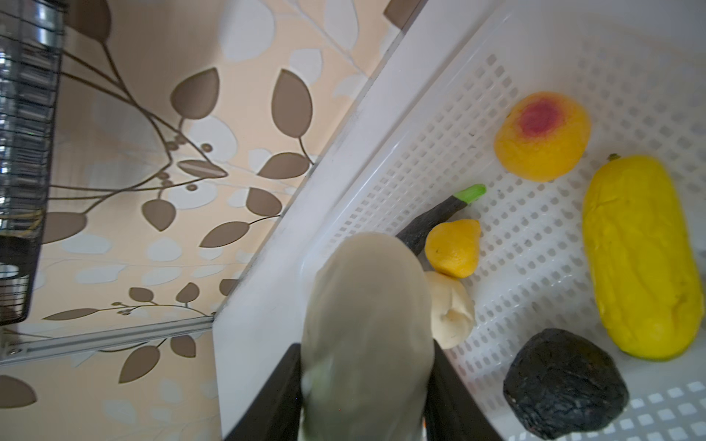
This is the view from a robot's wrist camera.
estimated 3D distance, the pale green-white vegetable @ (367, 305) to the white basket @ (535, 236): 221 mm
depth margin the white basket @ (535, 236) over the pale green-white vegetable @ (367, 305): 154 mm
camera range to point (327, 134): 489 mm
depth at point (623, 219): 158 mm
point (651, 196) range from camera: 151 mm
